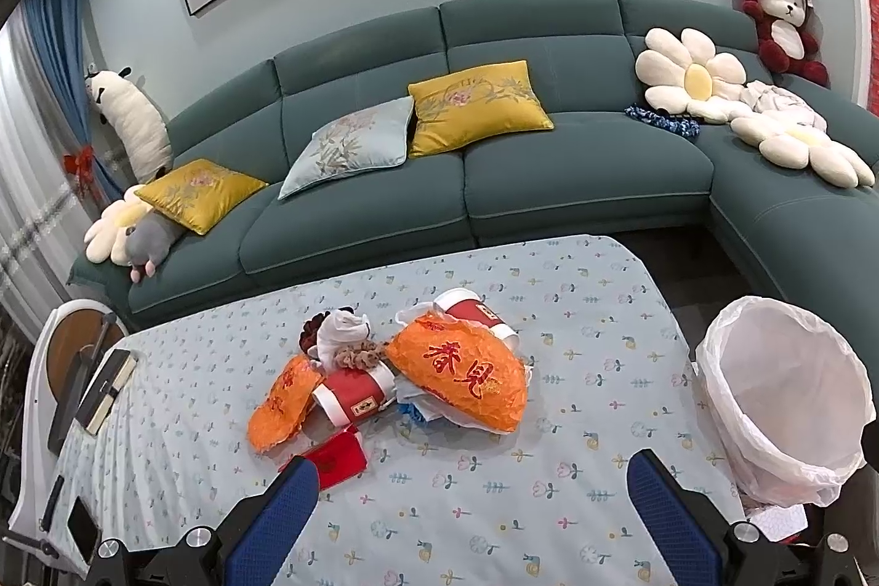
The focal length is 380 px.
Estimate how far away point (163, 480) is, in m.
0.397
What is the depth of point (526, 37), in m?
1.078
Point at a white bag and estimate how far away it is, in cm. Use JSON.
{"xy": [788, 389], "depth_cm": 41.5}
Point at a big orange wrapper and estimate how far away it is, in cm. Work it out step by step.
Position in the image: (449, 356)
Opposite edges: (404, 329), (525, 400)
Apparent span = √((525 − 404)² + (400 − 329)²) = 140 px
Actual span ≈ 14.0 cm
Depth = focal length × actual span / apparent span = 380 × 14.0 / 140 = 38.0 cm
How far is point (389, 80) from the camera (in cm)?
116.7
